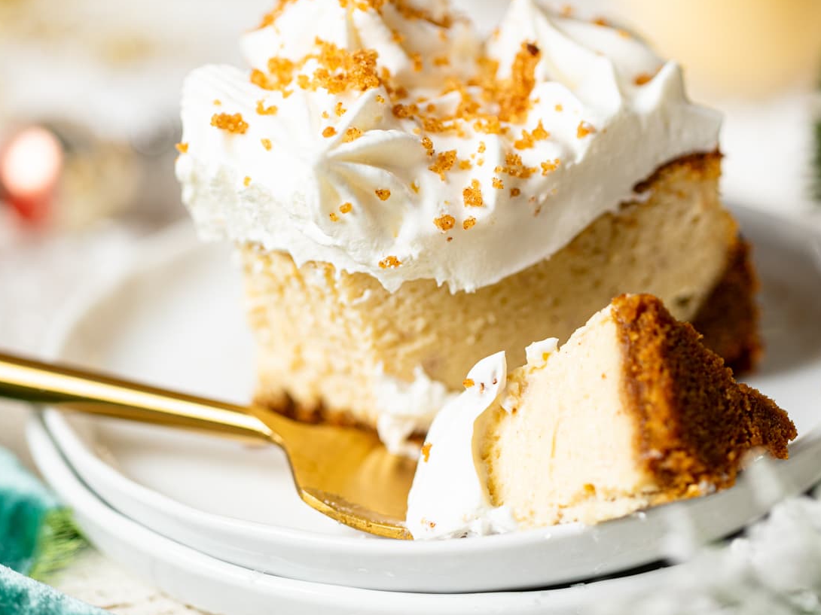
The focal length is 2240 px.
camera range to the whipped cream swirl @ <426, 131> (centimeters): 36.1
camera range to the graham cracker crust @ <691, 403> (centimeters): 32.0
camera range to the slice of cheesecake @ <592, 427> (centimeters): 32.3
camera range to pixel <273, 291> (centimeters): 37.5
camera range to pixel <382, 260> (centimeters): 34.8
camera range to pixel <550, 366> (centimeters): 33.8
